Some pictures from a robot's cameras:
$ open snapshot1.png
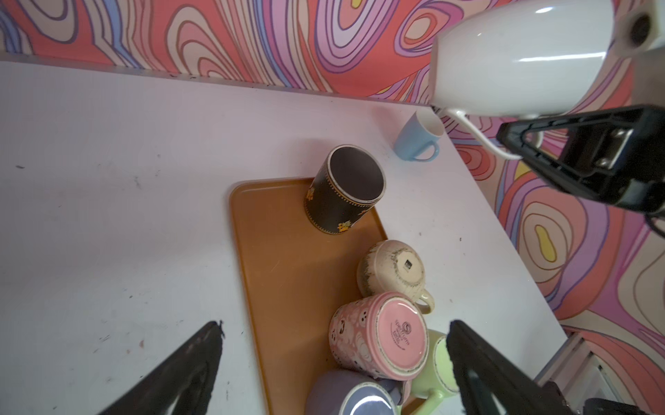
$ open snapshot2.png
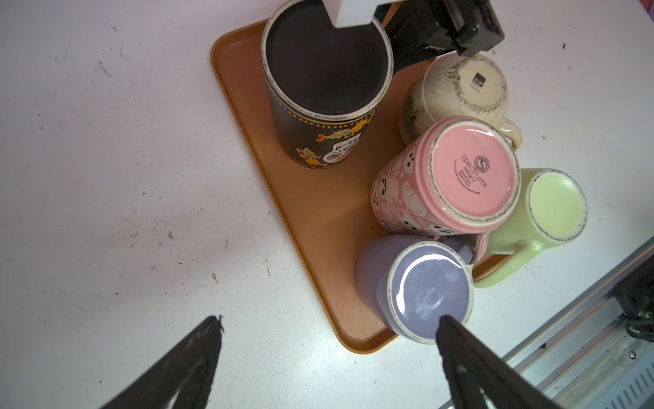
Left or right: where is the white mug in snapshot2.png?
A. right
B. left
A. right
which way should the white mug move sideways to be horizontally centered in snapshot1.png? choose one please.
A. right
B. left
B. left
